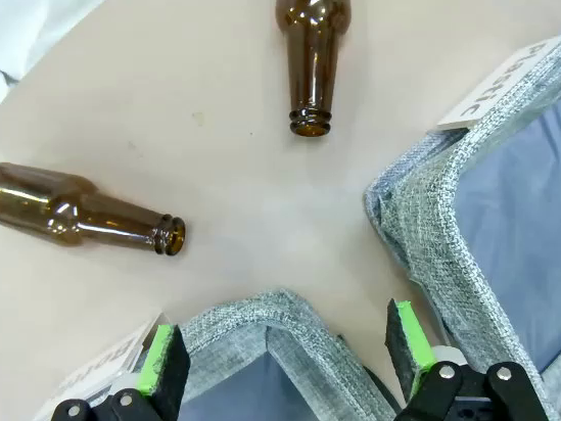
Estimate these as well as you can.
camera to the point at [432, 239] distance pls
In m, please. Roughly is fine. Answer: 0.14 meters
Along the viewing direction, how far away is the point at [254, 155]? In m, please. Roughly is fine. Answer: 0.26 meters
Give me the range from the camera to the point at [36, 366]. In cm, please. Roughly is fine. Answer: 26 centimeters
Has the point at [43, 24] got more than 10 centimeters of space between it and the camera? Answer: yep
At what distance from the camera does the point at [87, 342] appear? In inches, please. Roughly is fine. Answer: 10 inches
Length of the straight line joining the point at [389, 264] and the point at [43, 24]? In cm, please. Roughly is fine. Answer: 39 centimeters
